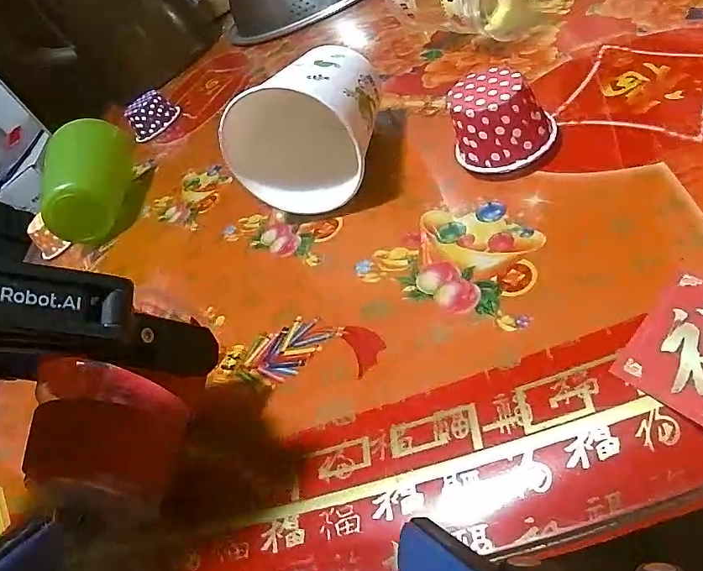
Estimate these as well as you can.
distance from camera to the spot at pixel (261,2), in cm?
About 58.8 centimeters

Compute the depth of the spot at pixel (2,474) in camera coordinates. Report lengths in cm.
About 30.5 centimeters

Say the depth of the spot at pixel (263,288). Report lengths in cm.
About 30.3 centimeters

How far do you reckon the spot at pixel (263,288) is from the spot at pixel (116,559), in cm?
About 14.5 centimeters

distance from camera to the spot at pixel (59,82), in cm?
About 127.3 centimeters

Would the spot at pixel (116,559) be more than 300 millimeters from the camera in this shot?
No

